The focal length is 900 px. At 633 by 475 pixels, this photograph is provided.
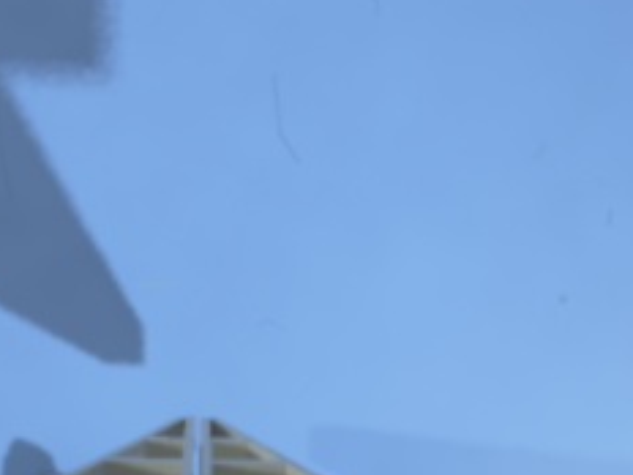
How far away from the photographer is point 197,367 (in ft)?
0.56

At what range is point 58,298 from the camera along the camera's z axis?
6.53 inches

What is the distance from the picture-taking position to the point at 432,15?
16.4cm

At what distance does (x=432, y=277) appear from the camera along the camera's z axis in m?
0.17
